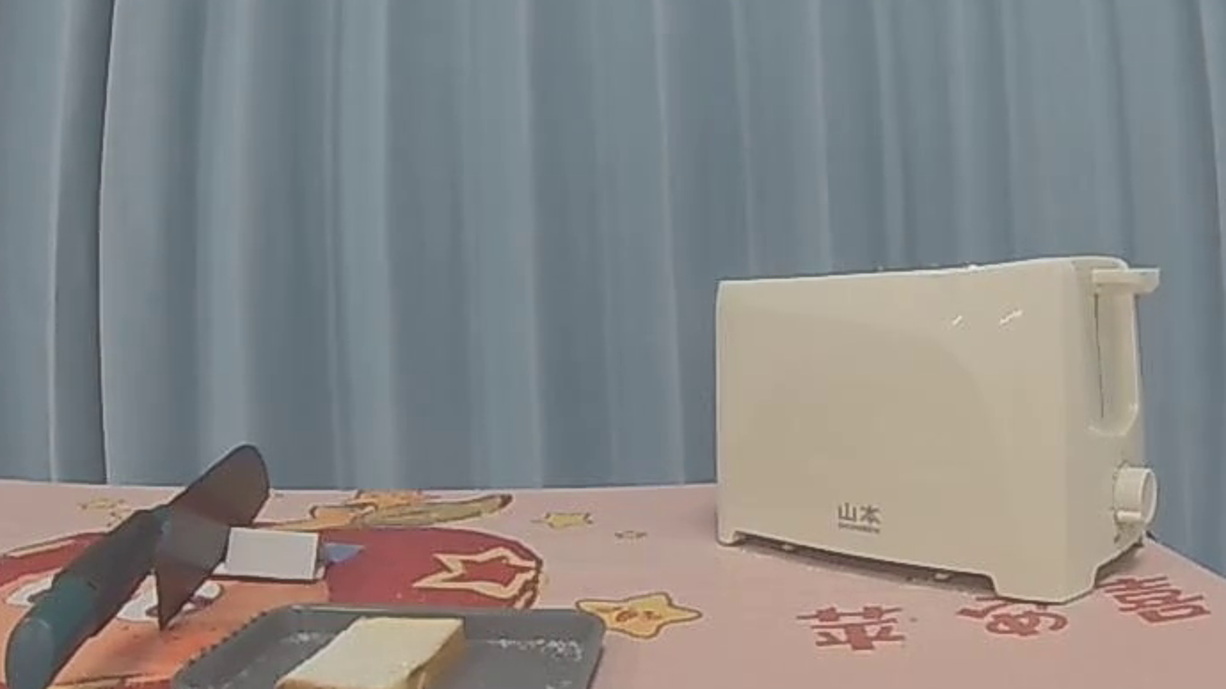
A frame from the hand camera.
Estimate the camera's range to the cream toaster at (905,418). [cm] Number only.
45.2
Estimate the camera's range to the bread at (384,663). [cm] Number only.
33.3
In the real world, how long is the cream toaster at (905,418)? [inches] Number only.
9.2
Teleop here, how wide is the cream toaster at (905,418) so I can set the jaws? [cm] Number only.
15.0
